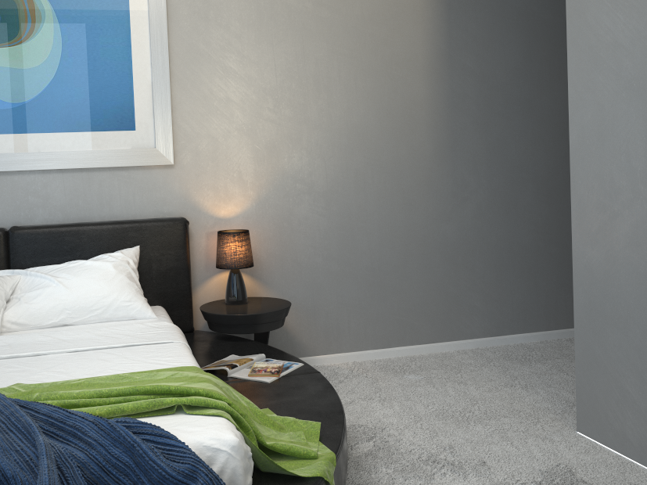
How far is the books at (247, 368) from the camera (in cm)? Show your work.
Edges: (203, 369), (303, 363)
Physical span ≈ 45.0 cm
Span in the image = √((303 − 203)² + (369 − 363)²) = 100 px
Focal length ≈ 690 px
Distance = focal length × physical span ÷ span in the image = 690 × 45.0 ÷ 100 = 310.5 cm
